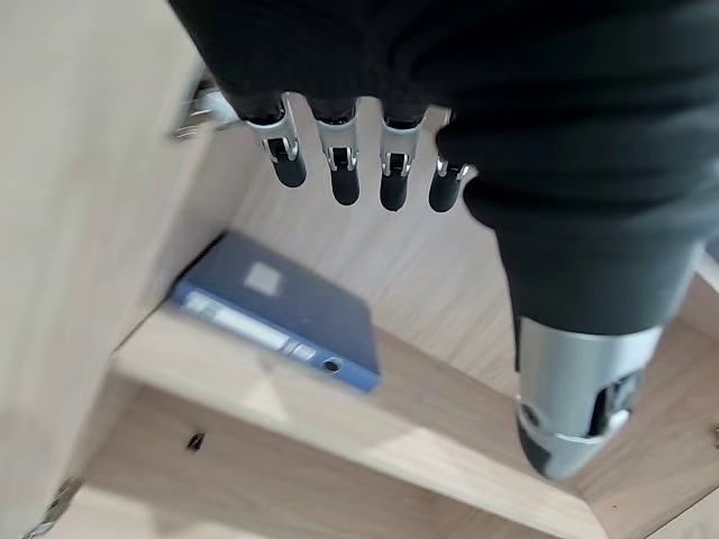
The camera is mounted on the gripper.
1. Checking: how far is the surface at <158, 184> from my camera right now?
The surface at <158, 184> sits about 21.9 cm away.
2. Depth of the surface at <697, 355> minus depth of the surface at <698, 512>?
The surface at <697, 355> is 9.2 cm farther back.
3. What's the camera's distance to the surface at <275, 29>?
Depth: 6.6 cm.
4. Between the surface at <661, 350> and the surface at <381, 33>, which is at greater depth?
It would be the surface at <661, 350>.
